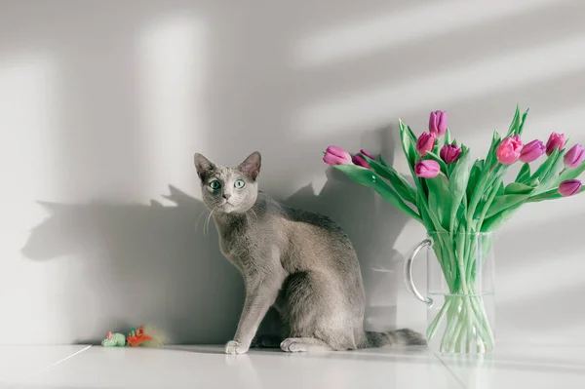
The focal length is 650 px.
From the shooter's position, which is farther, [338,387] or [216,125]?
[216,125]

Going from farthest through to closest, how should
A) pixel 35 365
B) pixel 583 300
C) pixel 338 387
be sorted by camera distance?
pixel 583 300
pixel 35 365
pixel 338 387

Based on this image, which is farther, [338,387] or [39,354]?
[39,354]

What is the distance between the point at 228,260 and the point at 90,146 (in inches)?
18.9

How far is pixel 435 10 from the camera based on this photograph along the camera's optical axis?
1715 millimetres

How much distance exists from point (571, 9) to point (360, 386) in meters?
1.18

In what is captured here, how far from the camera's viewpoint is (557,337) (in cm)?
163

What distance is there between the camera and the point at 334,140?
67.0 inches

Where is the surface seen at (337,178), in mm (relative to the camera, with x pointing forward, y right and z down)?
(1696, 118, -41)

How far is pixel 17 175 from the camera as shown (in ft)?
5.62

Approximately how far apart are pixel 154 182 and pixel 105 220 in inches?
6.4

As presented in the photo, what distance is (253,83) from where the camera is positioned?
1724 millimetres

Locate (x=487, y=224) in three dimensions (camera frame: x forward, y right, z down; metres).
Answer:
(1.49, 0.45, 0.07)

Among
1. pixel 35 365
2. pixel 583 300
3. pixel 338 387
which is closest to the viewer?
pixel 338 387

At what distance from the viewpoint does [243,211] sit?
1521mm

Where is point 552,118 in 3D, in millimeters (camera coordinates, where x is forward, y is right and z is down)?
(1671, 666, -195)

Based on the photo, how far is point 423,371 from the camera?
1221 millimetres

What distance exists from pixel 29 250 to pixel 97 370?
1.90ft

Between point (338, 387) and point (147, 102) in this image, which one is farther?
point (147, 102)

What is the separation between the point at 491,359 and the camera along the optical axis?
54.0 inches

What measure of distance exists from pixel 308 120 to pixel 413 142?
0.98 feet

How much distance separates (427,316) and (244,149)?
0.63m

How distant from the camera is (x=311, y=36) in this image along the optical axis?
1.72 m
